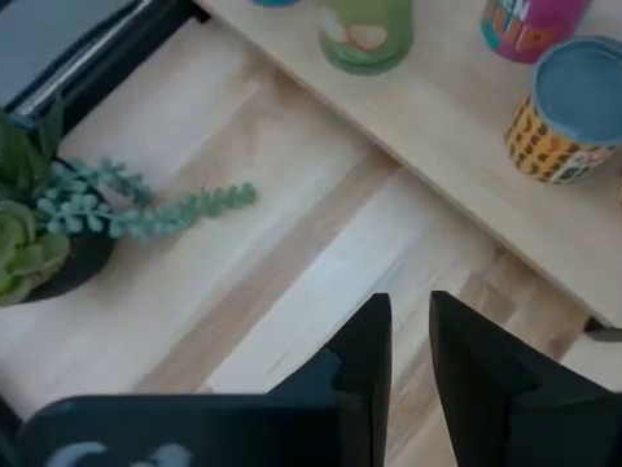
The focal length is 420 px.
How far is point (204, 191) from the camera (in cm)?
32.2
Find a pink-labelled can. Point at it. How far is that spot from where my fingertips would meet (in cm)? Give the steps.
Where the fingertips would meet: pixel (409, 311), depth ≈ 11.0 cm
Pink-labelled can: pixel (526, 25), depth ≈ 24.7 cm
Ahead = object depth - fingertip depth = 24.7 - 11.0 = 13.7 cm
Right of the fingertips ≈ 8.2 cm
Down from the fingertips ≈ -14.5 cm
Total distance = √(ahead² + right² + down²) = √(13.7² + 8.2² + (-14.5)²) = 21.6 cm
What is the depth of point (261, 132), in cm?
33.4
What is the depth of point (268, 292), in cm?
30.6
